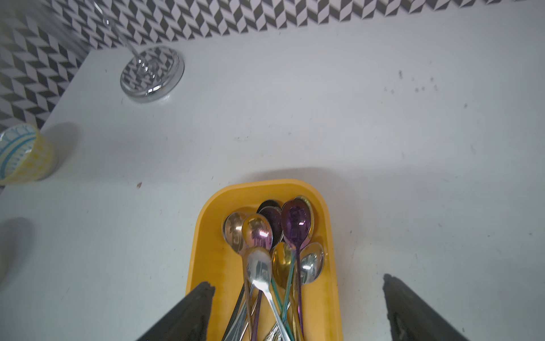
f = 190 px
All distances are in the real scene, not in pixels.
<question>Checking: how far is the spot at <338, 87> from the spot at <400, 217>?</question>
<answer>approximately 24.4 cm</answer>
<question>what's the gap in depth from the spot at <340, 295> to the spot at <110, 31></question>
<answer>approximately 26.1 cm</answer>
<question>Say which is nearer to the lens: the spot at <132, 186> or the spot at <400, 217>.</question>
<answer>the spot at <400, 217></answer>
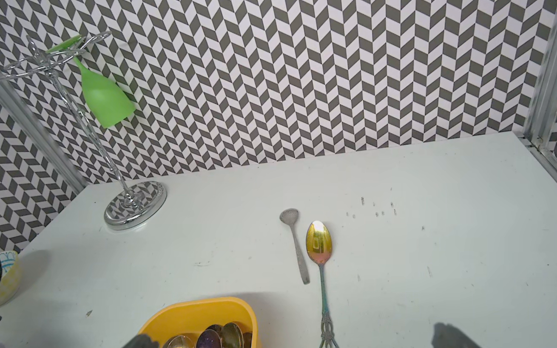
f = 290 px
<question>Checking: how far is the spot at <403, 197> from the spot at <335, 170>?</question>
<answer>approximately 15.4 cm</answer>
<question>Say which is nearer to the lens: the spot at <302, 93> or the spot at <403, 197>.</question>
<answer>the spot at <403, 197></answer>
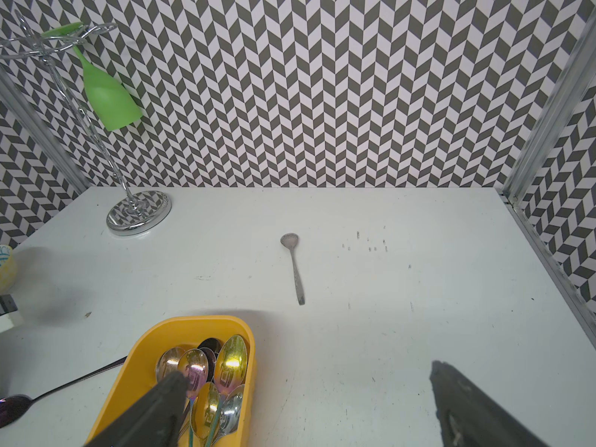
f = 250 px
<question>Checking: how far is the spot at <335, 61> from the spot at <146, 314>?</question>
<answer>approximately 54.7 cm</answer>
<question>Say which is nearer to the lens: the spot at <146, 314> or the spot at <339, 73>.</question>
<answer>the spot at <146, 314></answer>
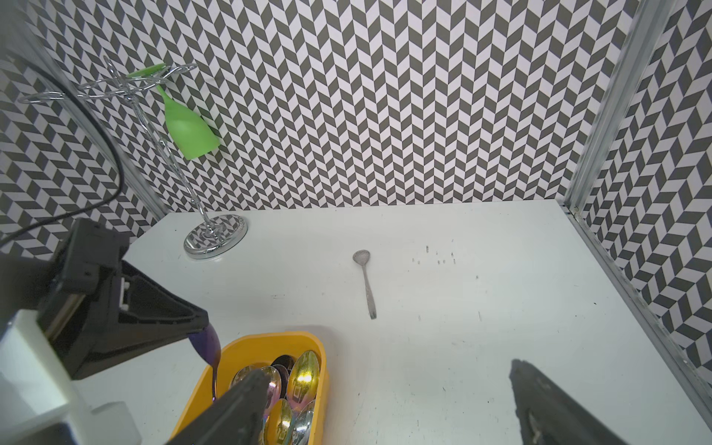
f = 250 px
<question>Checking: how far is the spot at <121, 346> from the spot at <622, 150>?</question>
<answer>approximately 74.8 cm</answer>
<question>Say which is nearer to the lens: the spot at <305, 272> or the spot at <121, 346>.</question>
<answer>the spot at <121, 346></answer>
